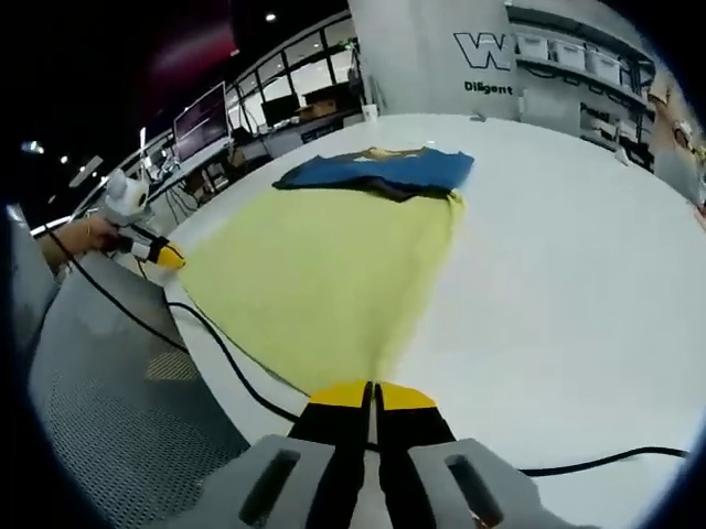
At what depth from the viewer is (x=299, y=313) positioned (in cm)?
17.7

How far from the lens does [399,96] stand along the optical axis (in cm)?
204.4

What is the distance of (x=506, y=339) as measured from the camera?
0.416 ft

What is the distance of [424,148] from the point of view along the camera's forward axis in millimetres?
398

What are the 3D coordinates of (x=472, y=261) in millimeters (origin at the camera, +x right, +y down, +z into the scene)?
(90, -11, 181)

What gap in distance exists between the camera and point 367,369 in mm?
134

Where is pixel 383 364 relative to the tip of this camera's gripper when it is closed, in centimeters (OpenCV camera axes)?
(0.0, -0.1, 0.7)

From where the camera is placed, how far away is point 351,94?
2106mm

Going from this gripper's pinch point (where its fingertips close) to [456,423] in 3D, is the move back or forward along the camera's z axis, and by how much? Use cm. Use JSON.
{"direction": "back", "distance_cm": 2.7}

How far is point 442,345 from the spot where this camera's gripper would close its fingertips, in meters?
0.04

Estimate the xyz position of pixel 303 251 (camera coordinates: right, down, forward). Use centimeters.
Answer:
(-6.3, -2.4, 23.6)

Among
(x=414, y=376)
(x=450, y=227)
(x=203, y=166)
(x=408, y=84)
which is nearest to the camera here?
(x=414, y=376)

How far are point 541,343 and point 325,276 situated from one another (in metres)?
0.18

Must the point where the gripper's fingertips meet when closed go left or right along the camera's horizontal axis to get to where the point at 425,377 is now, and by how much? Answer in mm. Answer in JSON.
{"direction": "right", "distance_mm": 24}

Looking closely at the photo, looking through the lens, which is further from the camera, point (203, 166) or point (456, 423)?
point (203, 166)

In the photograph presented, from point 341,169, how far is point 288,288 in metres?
0.25

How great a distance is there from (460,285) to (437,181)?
6.34 inches

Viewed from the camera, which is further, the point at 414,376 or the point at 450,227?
the point at 450,227

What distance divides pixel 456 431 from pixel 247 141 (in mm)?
3372

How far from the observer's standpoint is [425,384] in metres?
0.12

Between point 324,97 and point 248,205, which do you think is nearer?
point 248,205

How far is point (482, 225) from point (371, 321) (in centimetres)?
15.2

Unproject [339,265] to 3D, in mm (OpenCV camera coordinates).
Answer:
(-23, -9, 208)

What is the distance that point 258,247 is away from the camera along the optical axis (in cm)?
26.6

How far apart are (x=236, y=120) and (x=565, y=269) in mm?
6341

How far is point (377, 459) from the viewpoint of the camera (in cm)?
9.3

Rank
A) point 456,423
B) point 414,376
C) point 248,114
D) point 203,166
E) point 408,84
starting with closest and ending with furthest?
point 456,423
point 414,376
point 203,166
point 408,84
point 248,114
